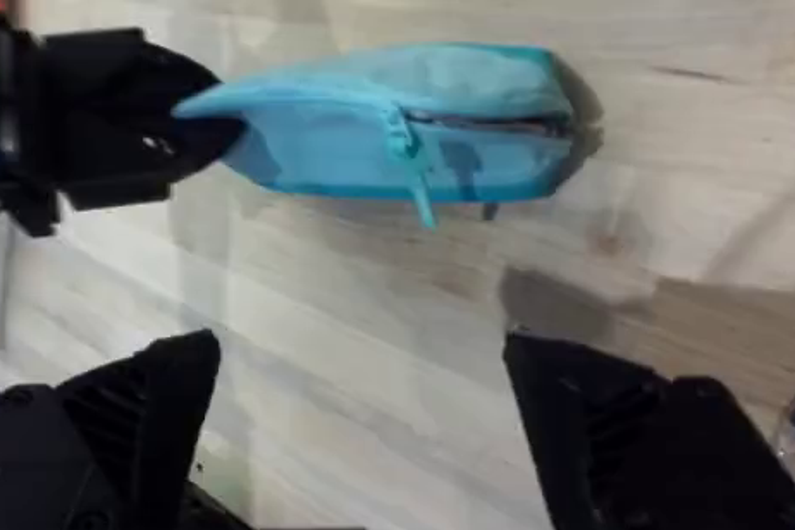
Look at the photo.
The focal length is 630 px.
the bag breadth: 7.9 cm
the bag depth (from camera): 27.9 cm
